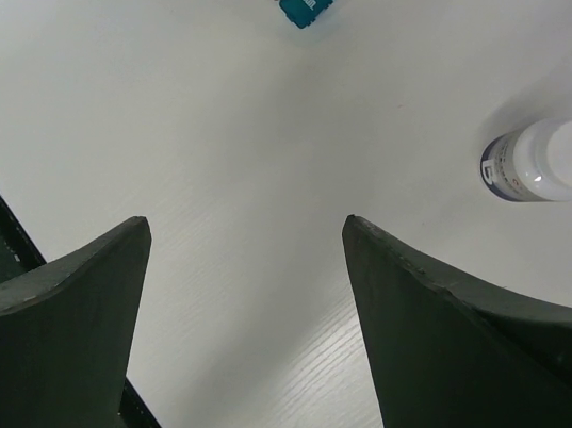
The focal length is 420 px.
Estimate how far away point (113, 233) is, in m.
0.124
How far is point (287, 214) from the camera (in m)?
0.333
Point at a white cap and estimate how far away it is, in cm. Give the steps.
Location: (567, 143)
Opposite edges: (565, 122), (565, 183)
Apparent span = 183 - 122 = 61 px
Physical span: about 3.3 cm
Distance from the camera = focal length * physical span / apparent span = 420 * 3.3 / 61 = 22.7 cm
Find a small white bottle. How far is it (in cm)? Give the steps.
Location: (534, 164)
Opposite edges: (532, 125), (534, 200)
Apparent span = sqrt((534 - 532)^2 + (200 - 125)^2) = 75 px
Physical span: about 4.6 cm
Distance from the camera = focal length * physical span / apparent span = 420 * 4.6 / 75 = 25.8 cm
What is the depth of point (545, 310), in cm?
6.8
